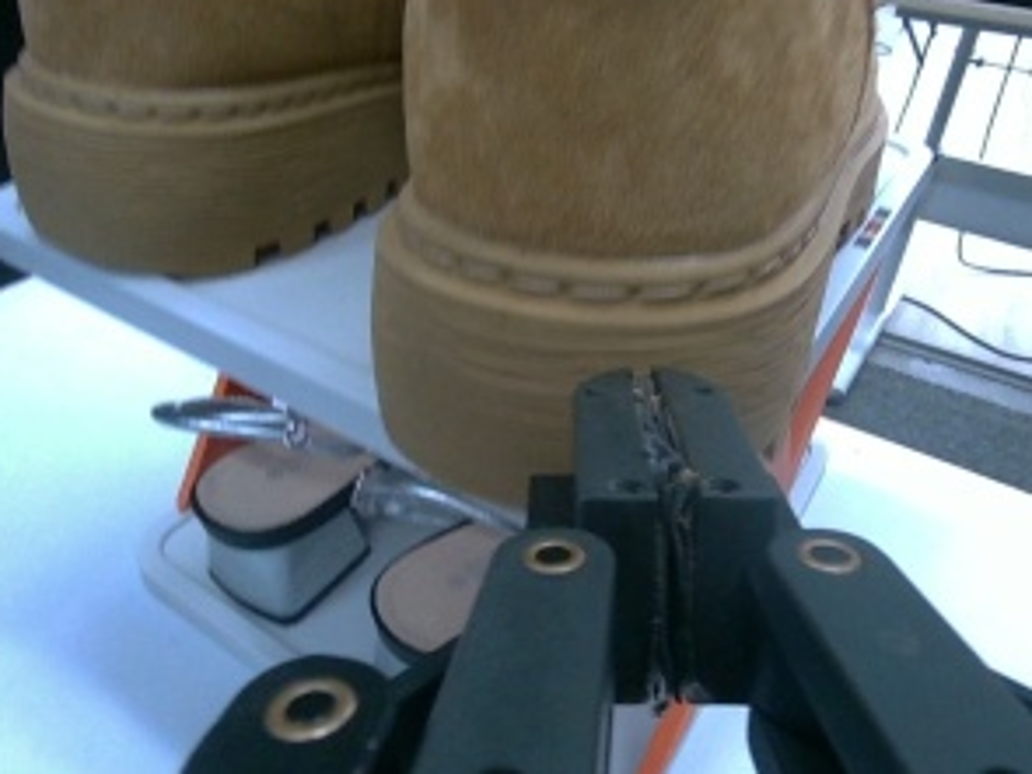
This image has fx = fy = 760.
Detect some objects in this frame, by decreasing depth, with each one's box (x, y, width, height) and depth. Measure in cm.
metal ring: [525, 539, 63, 35]; 8.9 cm
metal ring: [798, 536, 66, 38]; 8.6 cm
metal ring: [262, 676, 95, 66]; 6.7 cm

